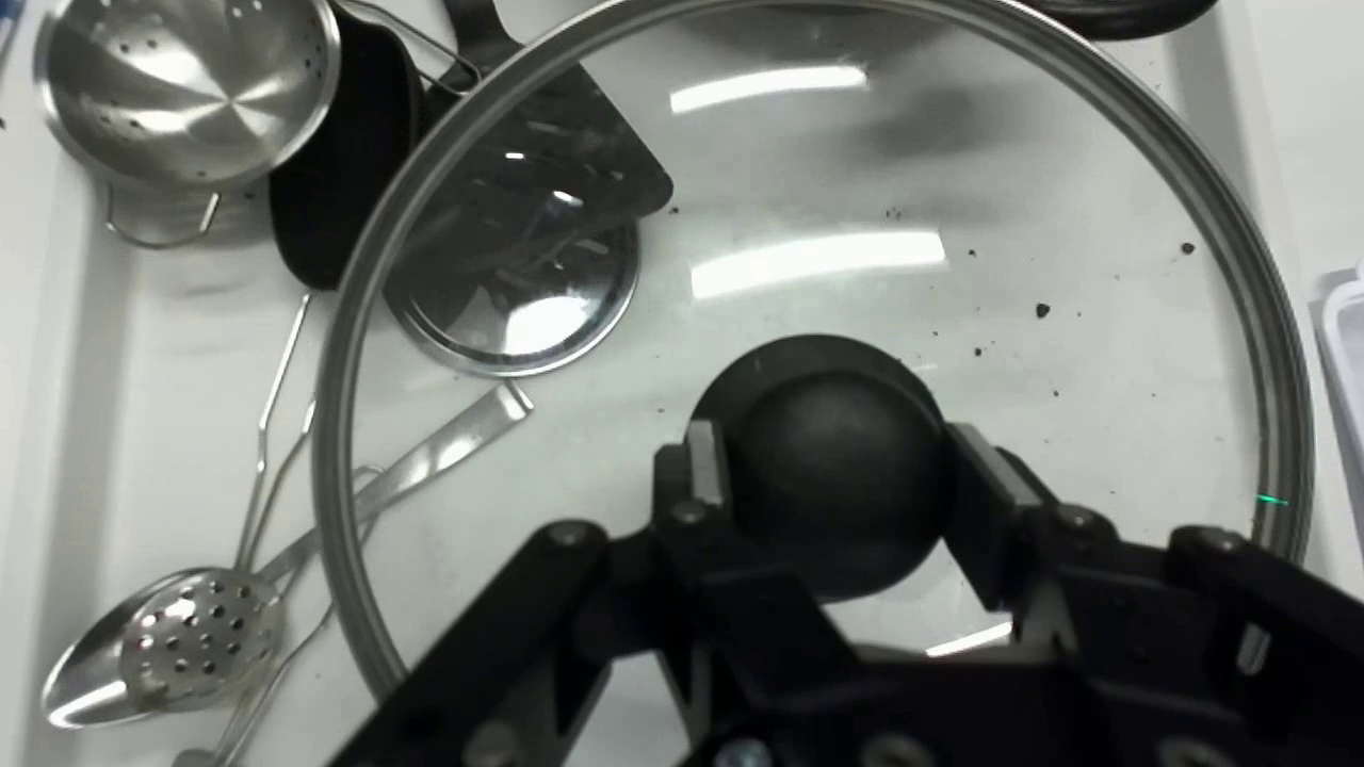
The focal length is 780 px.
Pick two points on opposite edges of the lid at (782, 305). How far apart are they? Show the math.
Real size ≈ 23.8 cm
Edges: (320, 375), (1257, 234)
Apparent size = √((1257 - 320)² + (375 - 234)²) = 948 px
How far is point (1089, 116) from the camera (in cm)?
33.4
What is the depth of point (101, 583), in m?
0.288
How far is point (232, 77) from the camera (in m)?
0.285
